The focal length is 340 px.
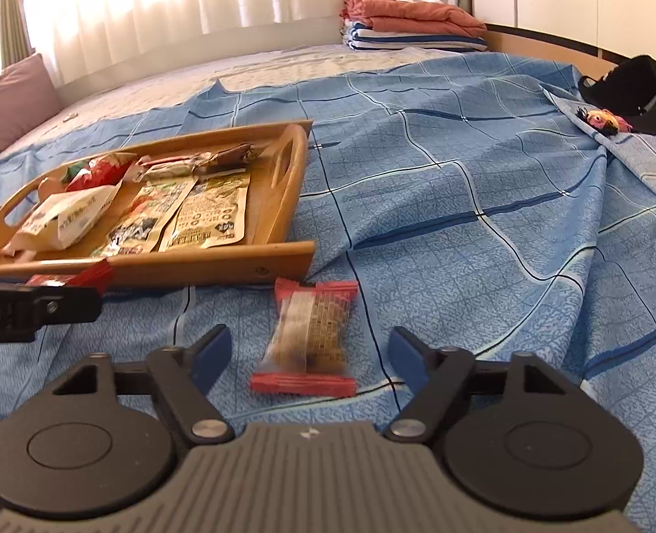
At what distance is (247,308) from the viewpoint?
188mm

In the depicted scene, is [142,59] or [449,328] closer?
[449,328]

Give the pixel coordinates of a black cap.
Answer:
(634, 91)

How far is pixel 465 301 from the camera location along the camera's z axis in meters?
0.176

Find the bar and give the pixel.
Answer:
(82, 275)

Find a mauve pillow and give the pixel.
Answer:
(5, 100)

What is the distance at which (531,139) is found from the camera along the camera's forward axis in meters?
0.306

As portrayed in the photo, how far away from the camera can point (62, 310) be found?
0.104m

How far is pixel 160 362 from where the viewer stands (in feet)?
0.263

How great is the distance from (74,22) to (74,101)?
1.488ft

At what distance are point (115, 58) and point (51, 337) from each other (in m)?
1.714

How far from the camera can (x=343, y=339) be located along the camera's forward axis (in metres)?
0.157

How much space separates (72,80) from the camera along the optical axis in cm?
119.7

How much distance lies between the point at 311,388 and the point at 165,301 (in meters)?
0.111

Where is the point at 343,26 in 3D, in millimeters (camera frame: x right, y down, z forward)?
(86, -1122, 1310)

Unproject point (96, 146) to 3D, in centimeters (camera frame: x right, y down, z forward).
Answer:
(-42.1, -21.5, 48.7)

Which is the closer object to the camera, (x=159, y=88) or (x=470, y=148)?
(x=470, y=148)

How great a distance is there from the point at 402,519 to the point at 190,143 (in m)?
0.426

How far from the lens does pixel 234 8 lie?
1170mm

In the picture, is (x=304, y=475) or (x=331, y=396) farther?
(x=331, y=396)
